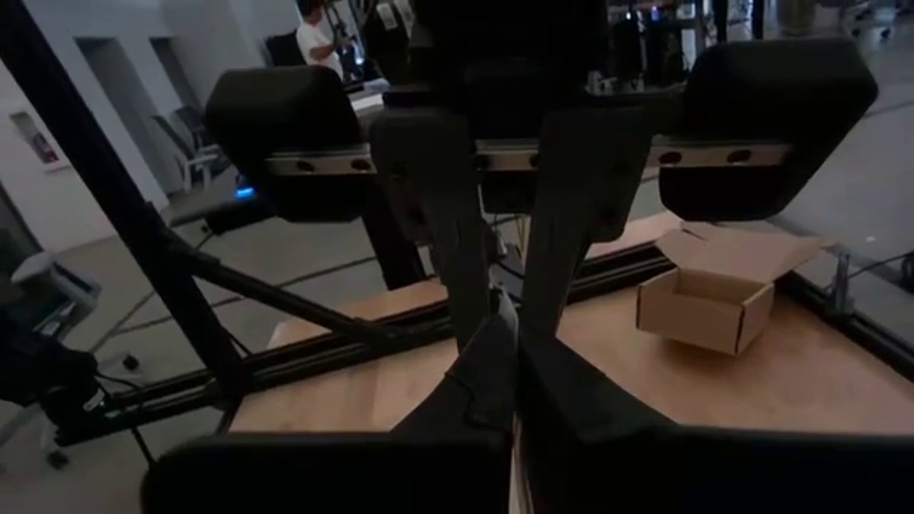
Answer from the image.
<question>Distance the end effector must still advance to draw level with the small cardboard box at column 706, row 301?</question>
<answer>12.3 inches</answer>
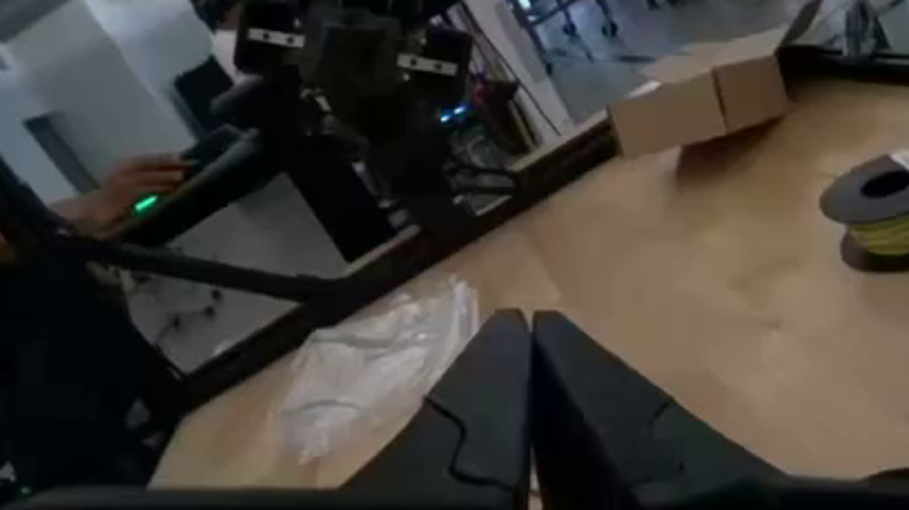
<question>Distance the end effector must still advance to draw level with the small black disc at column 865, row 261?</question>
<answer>10.2 inches</answer>
